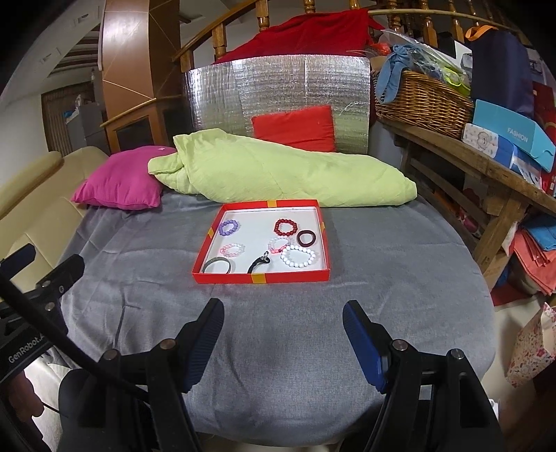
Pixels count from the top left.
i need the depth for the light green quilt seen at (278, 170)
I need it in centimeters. Approximately 58.0 cm.
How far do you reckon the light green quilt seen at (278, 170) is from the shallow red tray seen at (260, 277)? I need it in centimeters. About 33.4 cm.
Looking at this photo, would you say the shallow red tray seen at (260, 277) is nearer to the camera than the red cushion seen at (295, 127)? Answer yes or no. yes
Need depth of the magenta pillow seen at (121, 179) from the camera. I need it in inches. The magenta pillow seen at (121, 179) sits about 23.2 in away.
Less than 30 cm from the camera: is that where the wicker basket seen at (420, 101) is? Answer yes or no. no
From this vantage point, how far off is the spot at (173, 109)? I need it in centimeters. The depth is 89.2 cm.
